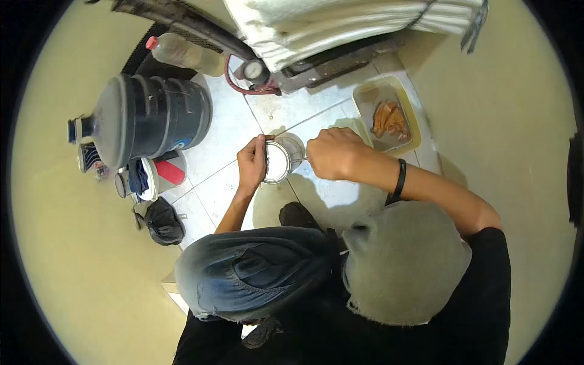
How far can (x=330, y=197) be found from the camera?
0.577 metres

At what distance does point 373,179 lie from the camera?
236 mm

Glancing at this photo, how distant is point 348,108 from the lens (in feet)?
1.607

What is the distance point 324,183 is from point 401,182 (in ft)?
1.155

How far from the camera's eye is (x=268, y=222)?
675 millimetres

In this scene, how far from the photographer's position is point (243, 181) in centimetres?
43.3

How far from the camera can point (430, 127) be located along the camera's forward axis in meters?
0.440

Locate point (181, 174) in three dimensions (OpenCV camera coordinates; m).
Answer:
(-0.485, -0.022, 0.670)

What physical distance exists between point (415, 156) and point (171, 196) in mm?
1044

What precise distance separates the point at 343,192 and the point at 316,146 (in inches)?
11.59

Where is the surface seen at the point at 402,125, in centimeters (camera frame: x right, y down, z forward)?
(27.8, -14.3, 42.3)

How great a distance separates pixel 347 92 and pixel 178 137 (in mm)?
524

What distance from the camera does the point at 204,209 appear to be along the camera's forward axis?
726 millimetres

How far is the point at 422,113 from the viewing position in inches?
17.16

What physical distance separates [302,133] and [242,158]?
201 mm

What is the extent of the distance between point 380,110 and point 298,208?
378 millimetres

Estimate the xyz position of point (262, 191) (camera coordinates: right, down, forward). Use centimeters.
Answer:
(-11.8, 3.9, 62.6)

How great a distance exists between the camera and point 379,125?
1.442 ft
